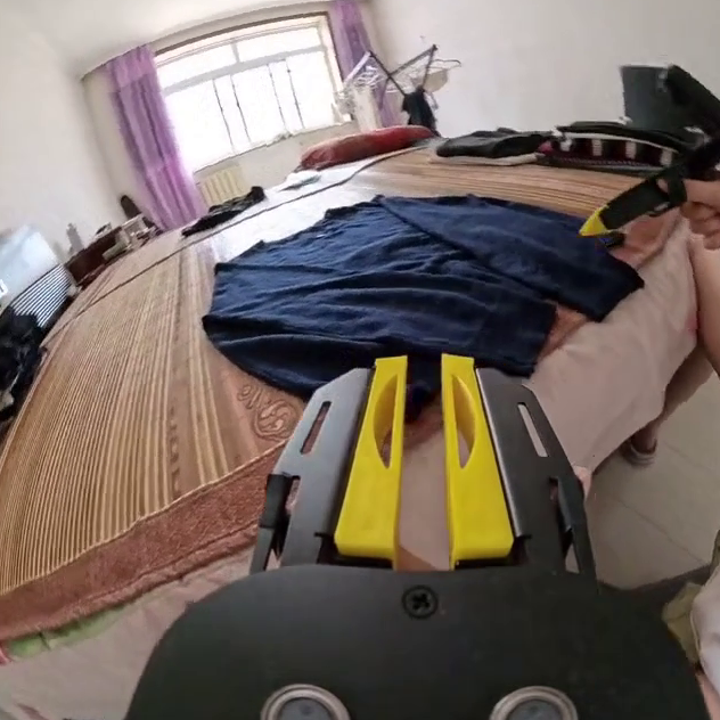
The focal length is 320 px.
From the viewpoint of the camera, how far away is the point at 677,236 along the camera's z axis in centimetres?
37.4

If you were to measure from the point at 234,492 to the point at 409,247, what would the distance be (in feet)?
1.692

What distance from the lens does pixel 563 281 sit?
37.1 cm

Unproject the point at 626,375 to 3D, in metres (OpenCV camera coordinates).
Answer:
(0.324, 0.020, 0.307)

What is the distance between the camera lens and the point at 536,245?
44.3 cm

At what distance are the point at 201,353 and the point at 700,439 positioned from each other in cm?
149.7

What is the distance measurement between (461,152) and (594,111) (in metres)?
2.866

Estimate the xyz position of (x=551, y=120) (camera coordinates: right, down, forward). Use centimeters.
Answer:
(202.6, -273.8, 257.2)

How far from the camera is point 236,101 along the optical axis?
412.3cm

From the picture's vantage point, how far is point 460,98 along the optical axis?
3342mm

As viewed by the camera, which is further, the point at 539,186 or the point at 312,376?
the point at 539,186

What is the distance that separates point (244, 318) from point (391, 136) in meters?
2.017

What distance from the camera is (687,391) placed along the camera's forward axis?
0.506m

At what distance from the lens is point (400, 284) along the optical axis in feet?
1.577

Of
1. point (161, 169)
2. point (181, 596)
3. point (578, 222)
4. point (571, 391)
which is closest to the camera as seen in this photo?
point (181, 596)

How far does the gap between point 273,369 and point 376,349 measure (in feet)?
0.425

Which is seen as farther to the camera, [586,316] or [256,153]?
[256,153]

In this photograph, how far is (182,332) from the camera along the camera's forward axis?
1.968ft

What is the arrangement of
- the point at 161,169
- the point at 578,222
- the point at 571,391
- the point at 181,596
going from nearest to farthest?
1. the point at 181,596
2. the point at 571,391
3. the point at 578,222
4. the point at 161,169

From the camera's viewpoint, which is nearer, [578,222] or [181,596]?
[181,596]

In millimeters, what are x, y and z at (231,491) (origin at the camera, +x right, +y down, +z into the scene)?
(-122, 119, 276)

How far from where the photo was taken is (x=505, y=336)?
0.331 metres

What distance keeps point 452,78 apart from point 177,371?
192.21 inches
